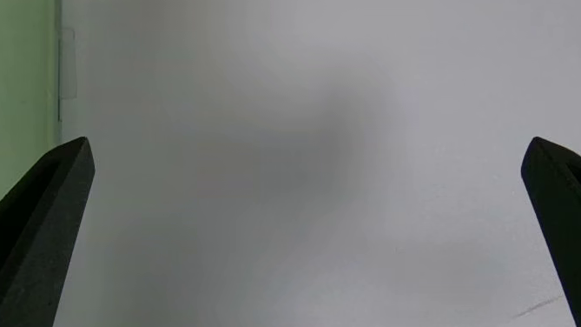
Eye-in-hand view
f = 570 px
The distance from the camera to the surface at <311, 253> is 236mm.
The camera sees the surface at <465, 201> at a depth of 237mm.
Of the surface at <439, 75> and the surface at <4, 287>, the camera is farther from the surface at <439, 75>.
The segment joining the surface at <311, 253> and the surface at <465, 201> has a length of 67mm.
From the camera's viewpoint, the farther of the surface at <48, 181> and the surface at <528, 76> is the surface at <528, 76>.
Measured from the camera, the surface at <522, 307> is 234mm away.
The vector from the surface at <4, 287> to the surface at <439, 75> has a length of 202mm.
